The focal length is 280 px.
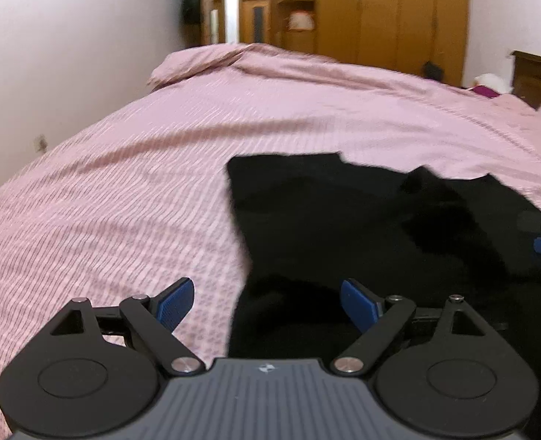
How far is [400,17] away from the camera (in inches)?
78.37

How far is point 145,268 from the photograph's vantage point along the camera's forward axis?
20.7 cm

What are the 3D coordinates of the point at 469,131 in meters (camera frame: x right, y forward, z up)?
(0.518, 0.558, 0.230)

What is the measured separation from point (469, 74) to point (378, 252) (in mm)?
3163

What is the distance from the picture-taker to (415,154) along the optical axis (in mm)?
401

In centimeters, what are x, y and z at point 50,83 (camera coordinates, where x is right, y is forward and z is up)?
(-127.2, 108.0, 79.3)

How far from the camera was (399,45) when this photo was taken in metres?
2.169

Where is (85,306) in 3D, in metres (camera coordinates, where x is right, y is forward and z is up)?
(-0.068, 0.082, -0.032)

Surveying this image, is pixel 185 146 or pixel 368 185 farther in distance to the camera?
pixel 185 146

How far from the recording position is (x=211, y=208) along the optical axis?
0.266 meters

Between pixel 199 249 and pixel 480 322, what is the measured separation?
0.201 metres

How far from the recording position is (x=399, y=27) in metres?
2.057

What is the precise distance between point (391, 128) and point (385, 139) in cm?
6.9

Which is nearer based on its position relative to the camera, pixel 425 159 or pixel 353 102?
pixel 425 159

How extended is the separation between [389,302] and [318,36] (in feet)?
9.500

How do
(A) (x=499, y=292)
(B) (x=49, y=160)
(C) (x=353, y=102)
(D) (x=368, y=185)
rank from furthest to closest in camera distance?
1. (C) (x=353, y=102)
2. (B) (x=49, y=160)
3. (D) (x=368, y=185)
4. (A) (x=499, y=292)

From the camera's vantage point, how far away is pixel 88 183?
30.7 centimetres

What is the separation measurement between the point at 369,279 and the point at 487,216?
21.0 cm

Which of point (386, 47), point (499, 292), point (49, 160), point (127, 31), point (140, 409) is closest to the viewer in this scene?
point (140, 409)

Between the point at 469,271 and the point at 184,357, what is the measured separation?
0.747ft

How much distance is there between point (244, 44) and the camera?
96.3cm

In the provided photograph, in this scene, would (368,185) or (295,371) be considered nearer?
(295,371)

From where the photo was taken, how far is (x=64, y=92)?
3.980ft
